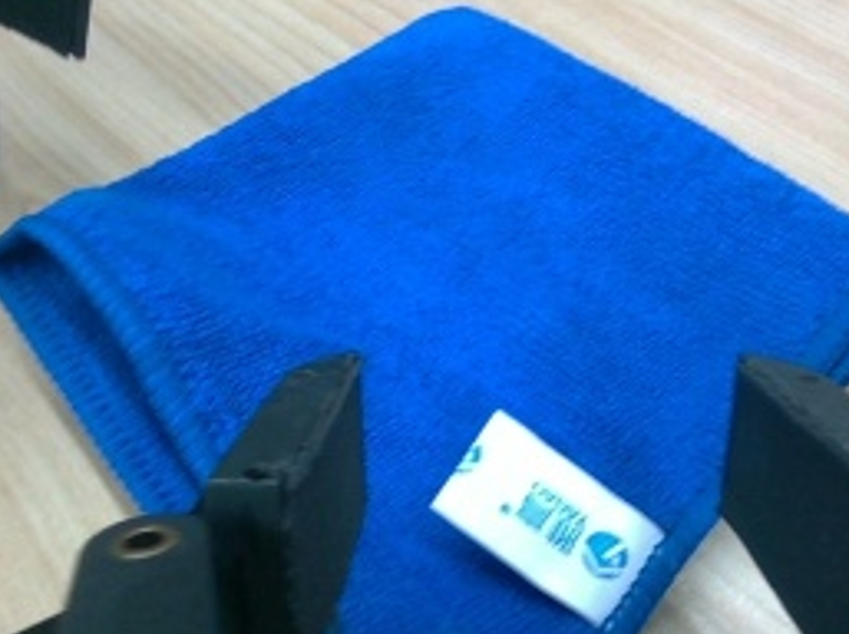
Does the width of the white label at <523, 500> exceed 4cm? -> no
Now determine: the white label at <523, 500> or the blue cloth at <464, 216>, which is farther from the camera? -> I'd go with the blue cloth.
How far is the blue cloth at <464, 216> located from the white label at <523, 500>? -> About 8.1cm apart.
